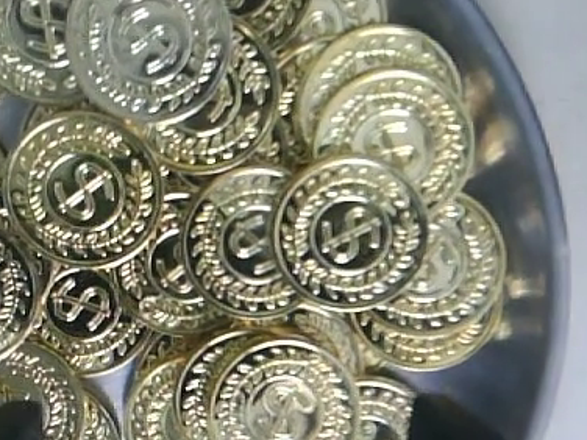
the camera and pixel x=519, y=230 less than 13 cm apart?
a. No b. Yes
a. No
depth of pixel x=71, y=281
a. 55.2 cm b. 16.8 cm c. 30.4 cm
b. 16.8 cm
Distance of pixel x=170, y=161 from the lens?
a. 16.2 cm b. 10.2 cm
a. 16.2 cm
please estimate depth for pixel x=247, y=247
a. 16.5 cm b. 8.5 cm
a. 16.5 cm
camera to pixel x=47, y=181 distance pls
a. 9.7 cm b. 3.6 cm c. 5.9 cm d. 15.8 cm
d. 15.8 cm
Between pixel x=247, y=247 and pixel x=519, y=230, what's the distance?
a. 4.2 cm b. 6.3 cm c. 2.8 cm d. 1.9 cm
b. 6.3 cm
